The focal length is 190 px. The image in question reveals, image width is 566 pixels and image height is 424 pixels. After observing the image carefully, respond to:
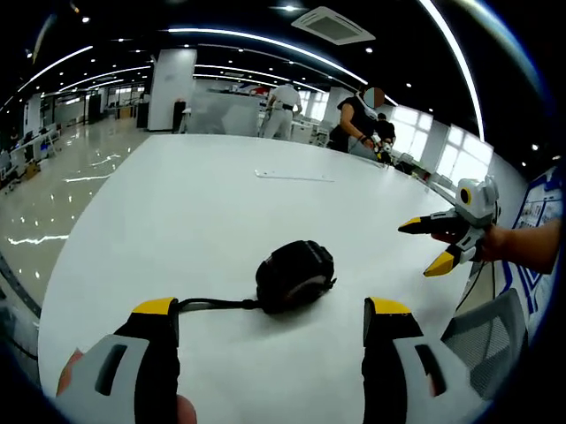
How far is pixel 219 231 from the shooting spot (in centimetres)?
30.8

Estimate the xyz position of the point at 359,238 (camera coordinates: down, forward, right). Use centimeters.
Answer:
(4.9, 38.6, 17.9)

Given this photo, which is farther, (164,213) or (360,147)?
(360,147)

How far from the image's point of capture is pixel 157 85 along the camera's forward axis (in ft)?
9.404

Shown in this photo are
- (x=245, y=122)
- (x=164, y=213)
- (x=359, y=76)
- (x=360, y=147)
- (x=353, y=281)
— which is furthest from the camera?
(x=359, y=76)

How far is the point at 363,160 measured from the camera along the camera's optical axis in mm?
1346

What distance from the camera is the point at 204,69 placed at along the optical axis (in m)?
4.361

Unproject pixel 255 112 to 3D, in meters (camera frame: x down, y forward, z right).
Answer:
(-0.649, 1.042, -0.147)

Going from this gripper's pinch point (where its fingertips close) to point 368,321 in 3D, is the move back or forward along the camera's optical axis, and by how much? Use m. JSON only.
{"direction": "back", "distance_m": 0.034}

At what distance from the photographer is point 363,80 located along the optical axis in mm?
3791

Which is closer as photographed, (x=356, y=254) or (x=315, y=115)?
(x=356, y=254)

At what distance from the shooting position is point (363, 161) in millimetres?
1302

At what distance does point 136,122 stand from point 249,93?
362.3cm

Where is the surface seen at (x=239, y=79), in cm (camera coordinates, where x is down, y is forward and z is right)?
(-458.2, 498.6, -132.4)

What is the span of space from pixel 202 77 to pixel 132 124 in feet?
8.958

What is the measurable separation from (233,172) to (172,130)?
4580mm

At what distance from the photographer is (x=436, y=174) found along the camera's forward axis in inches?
147.18

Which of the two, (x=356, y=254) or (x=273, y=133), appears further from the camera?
(x=273, y=133)

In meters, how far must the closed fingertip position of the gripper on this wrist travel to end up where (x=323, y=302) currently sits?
0.141

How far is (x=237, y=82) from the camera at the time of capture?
198.23 inches

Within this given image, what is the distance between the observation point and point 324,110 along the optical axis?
5.509 metres

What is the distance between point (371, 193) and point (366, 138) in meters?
0.870

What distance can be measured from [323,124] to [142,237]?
5858 mm

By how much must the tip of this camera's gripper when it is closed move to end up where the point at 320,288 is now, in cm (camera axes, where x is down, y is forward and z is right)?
(2.7, 8.9, 4.6)

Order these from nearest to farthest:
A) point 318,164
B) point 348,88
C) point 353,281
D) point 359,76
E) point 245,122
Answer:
point 353,281
point 318,164
point 245,122
point 359,76
point 348,88

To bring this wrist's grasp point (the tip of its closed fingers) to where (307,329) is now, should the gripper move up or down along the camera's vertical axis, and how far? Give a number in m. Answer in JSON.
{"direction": "down", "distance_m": 0.078}

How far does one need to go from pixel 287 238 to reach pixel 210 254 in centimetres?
13.9
